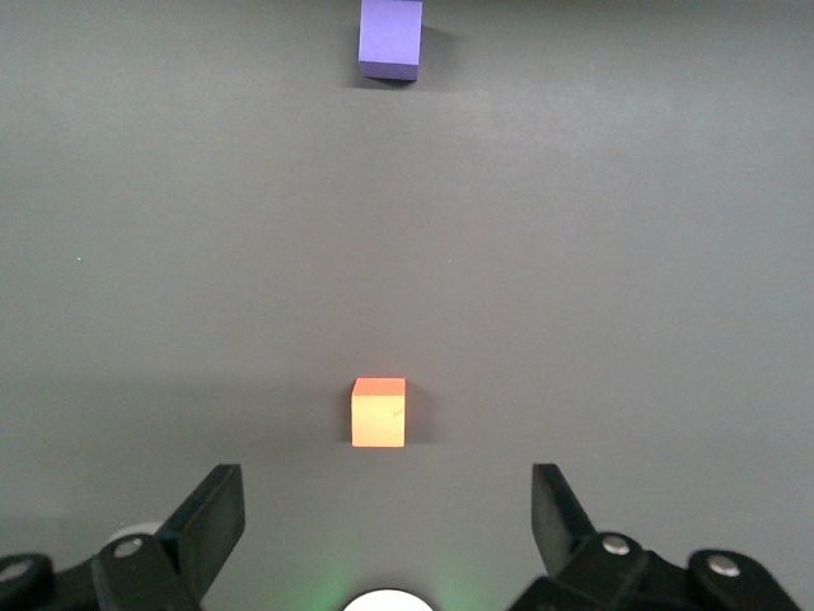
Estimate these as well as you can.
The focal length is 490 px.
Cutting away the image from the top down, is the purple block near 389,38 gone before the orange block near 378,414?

yes

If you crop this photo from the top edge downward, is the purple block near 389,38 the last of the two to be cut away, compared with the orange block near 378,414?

no

